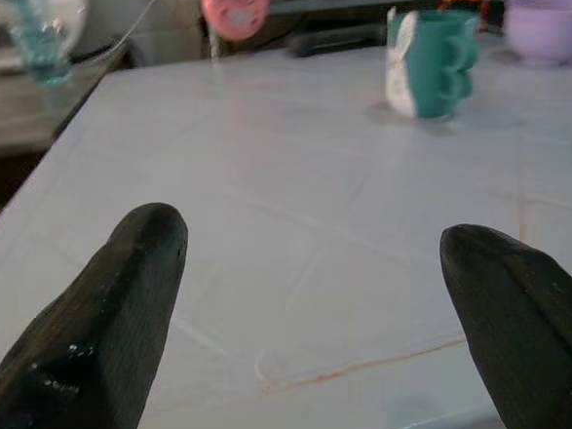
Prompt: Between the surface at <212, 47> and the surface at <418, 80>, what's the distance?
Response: 0.505 metres.

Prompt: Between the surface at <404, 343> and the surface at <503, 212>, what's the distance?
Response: 0.136 metres.

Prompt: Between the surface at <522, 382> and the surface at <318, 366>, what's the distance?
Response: 0.111 metres.

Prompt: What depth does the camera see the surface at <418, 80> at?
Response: 0.367 metres.

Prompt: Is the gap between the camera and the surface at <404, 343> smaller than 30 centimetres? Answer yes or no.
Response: Yes.

